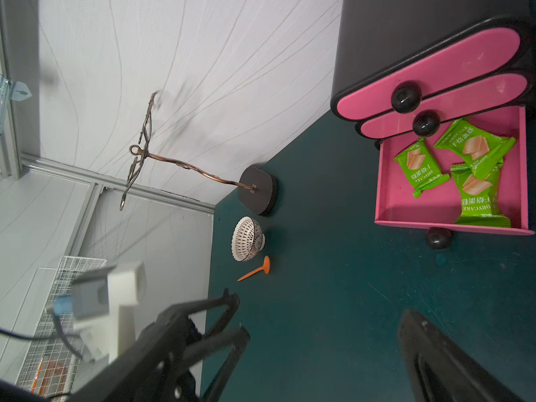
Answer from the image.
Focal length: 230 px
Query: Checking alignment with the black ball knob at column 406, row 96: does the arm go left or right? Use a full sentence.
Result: Relative to the gripper, the black ball knob at column 406, row 96 is on the right.
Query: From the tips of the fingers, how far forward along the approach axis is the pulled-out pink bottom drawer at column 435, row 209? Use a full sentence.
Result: The gripper's remaining advance to be level with the pulled-out pink bottom drawer at column 435, row 209 is 233 millimeters.
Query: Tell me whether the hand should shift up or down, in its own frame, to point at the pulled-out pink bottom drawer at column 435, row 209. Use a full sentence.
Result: To aim directly at the pulled-out pink bottom drawer at column 435, row 209, the end effector must shift, in its own frame, down.
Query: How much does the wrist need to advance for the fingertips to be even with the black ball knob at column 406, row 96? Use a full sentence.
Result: To be level with the black ball knob at column 406, row 96, the gripper must still advance 203 millimeters.
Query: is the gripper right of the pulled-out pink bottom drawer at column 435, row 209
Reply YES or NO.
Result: NO.
